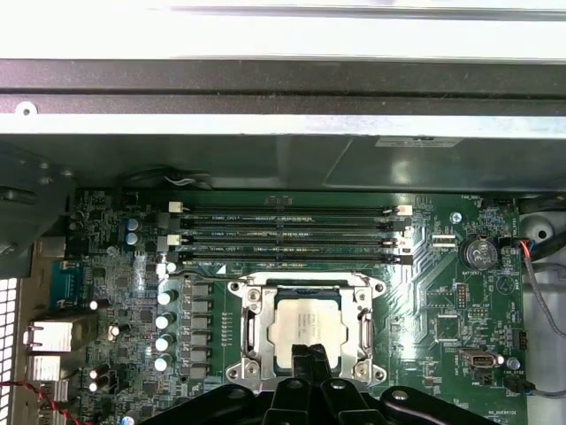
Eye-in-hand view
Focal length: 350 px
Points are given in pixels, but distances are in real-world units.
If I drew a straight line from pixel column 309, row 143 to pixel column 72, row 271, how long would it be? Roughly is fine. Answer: Straight line: 0.18 m.
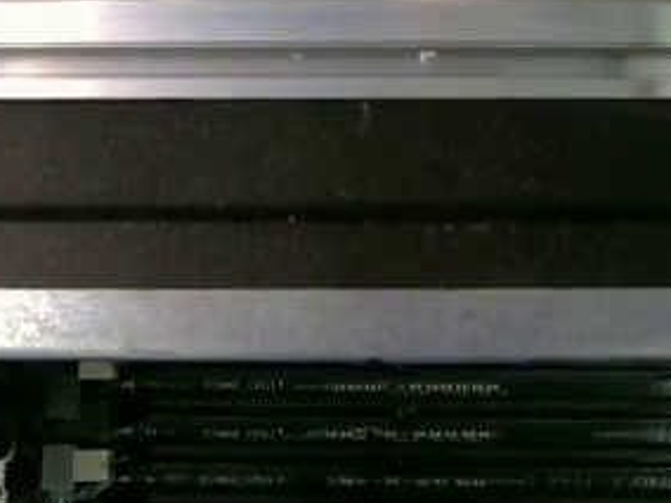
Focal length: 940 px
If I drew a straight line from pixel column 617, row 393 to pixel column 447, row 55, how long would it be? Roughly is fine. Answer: Straight line: 0.10 m.
